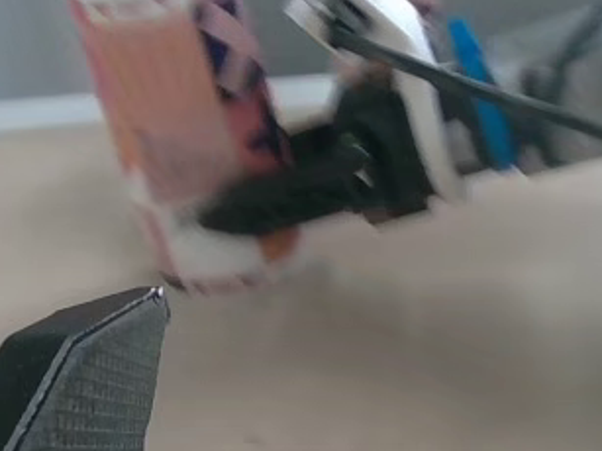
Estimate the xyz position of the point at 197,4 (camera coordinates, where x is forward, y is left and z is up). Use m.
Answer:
(0.300, 0.038, 0.082)

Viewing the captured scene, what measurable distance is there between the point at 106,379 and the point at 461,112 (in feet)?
0.783

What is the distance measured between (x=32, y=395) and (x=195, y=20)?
251 millimetres

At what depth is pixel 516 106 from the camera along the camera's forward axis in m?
0.278

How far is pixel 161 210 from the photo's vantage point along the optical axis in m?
0.338

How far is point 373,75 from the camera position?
31.4 cm

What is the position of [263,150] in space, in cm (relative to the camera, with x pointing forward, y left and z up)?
(33.4, 1.5, 3.1)

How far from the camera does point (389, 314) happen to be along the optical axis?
1.116 ft

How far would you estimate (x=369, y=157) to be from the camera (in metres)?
0.309

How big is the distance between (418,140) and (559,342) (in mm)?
102

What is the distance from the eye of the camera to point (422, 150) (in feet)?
0.994

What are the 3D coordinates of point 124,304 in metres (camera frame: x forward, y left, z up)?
(0.093, 0.021, -0.010)

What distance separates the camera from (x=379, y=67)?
308 mm

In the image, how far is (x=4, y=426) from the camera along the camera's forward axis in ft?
0.216

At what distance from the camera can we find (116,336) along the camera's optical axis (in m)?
0.085

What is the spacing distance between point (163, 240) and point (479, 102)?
149 mm
